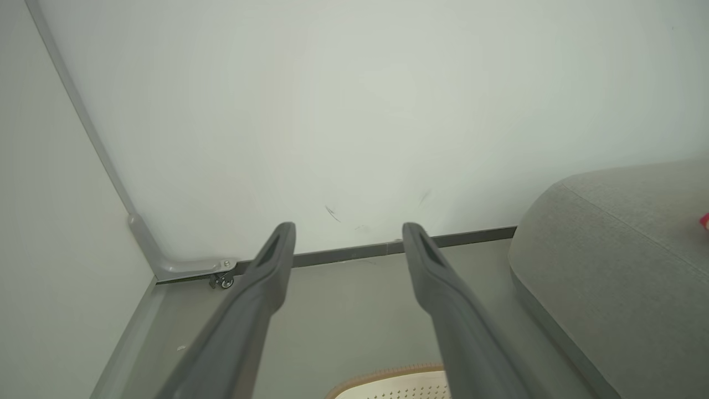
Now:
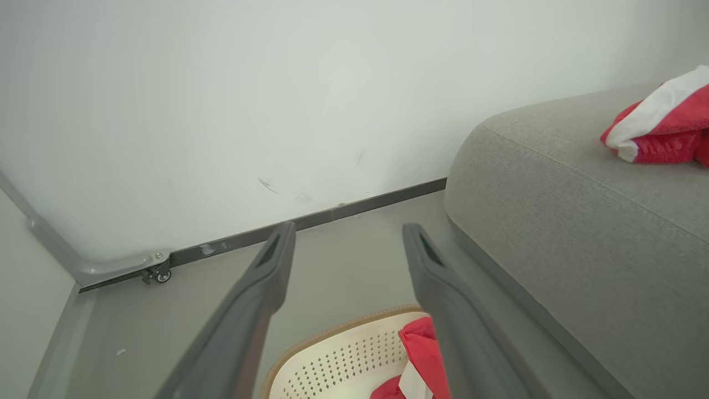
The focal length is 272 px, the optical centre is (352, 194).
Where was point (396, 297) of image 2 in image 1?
hidden
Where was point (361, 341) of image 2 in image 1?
[411, 389]
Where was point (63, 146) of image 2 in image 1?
[170, 158]
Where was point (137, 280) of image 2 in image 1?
[204, 282]
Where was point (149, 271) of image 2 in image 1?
[216, 277]
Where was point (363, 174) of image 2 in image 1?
[423, 214]
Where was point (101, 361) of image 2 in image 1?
[163, 353]
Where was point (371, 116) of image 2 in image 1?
[440, 158]
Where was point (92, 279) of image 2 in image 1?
[168, 276]
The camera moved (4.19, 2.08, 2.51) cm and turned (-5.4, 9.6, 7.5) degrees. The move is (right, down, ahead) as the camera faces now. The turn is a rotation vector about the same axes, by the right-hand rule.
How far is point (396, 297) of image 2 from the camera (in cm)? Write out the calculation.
In image 1: hidden, so can't triangulate
Depth ≈ 61.7 cm
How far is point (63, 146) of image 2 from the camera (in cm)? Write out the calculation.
In image 1: (170, 158)
Lens distortion: too large to triangulate
Depth ≈ 51.0 cm
